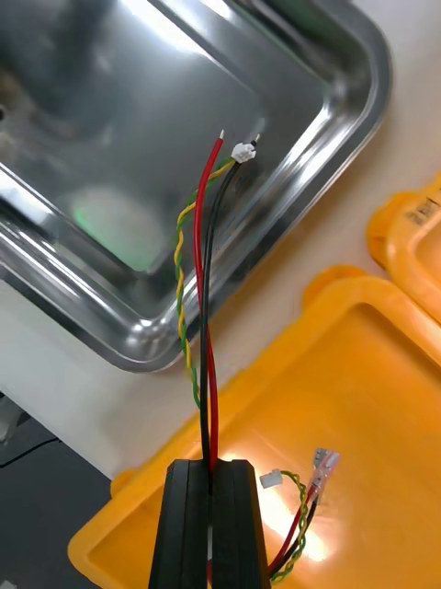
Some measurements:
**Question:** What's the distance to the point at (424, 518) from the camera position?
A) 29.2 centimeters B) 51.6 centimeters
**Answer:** A) 29.2 centimeters

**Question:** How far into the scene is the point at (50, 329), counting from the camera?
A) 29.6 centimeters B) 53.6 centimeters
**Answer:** A) 29.6 centimeters

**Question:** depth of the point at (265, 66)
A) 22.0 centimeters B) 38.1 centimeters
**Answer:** A) 22.0 centimeters

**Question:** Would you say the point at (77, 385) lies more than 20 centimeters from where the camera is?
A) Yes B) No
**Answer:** A) Yes

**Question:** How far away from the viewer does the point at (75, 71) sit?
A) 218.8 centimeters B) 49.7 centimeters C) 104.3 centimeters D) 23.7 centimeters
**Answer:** D) 23.7 centimeters

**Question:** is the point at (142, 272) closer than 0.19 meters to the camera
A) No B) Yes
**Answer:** A) No

